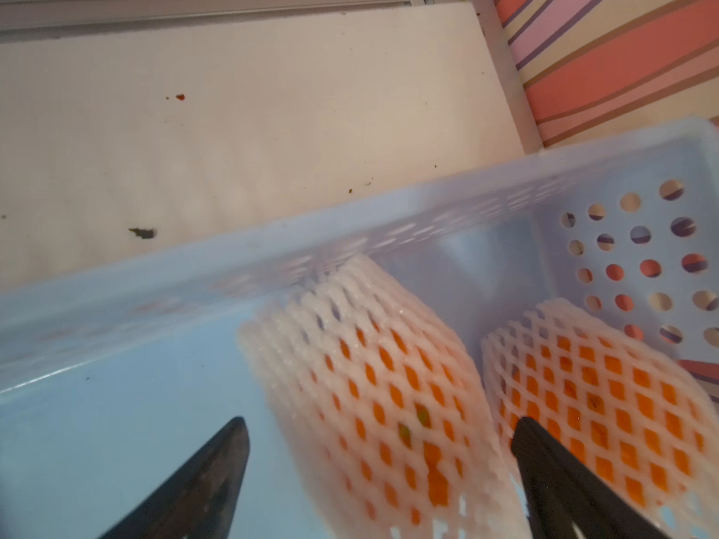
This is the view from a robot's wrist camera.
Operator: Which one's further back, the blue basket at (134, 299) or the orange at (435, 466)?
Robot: orange
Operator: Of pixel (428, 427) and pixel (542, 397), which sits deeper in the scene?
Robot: pixel (542, 397)
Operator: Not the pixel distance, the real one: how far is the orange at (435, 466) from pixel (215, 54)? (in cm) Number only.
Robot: 17.5
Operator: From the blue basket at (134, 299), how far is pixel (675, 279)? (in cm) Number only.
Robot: 18.7
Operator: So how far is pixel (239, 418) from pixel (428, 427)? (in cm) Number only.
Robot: 5.7
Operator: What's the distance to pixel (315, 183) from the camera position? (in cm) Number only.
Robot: 14.4
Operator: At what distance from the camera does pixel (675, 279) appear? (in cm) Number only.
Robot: 12.1
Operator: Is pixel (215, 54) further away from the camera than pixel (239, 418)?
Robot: yes
